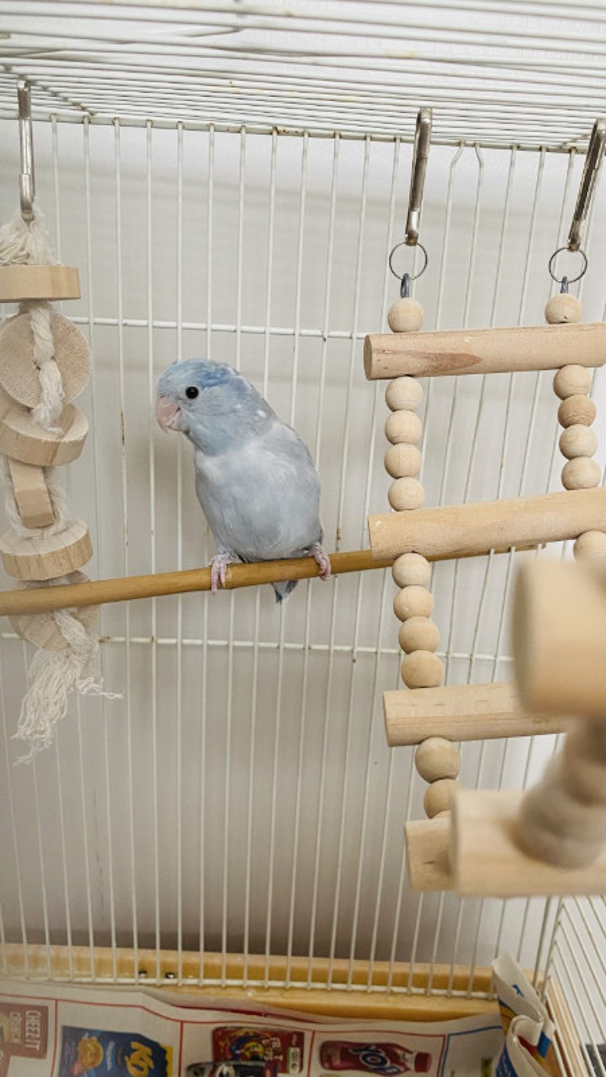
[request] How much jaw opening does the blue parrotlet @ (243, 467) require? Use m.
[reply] 0.046m
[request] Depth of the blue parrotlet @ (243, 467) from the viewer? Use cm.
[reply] 42.2cm
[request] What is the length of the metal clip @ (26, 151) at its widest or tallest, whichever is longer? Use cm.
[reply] 4.8cm
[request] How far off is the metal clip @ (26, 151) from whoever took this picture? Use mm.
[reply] 360mm
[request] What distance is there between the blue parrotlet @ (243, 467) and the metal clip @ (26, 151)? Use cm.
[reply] 13.8cm
